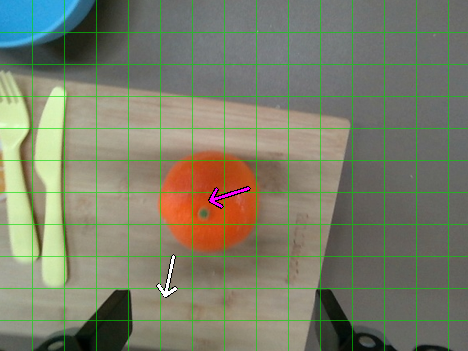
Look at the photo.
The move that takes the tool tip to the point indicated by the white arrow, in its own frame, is 6.2cm left, 5.7cm down and 11.7cm forward.
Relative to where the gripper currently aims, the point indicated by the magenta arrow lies 1.2cm left and 4.3cm up.
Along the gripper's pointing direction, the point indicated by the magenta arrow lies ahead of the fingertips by 4.5cm.
